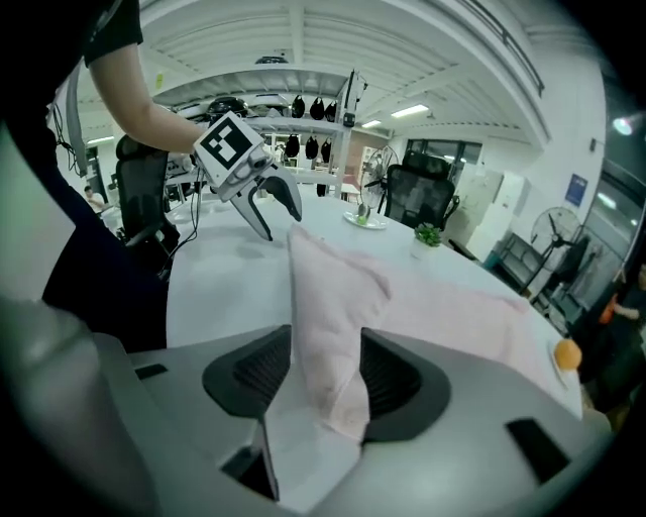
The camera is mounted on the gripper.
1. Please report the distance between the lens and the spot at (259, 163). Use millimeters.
191 mm
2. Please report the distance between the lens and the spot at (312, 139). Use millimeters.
1385 mm
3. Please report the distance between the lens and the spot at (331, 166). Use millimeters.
1508 mm
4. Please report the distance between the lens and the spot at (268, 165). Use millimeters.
211 mm
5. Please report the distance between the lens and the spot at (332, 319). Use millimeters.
195 mm
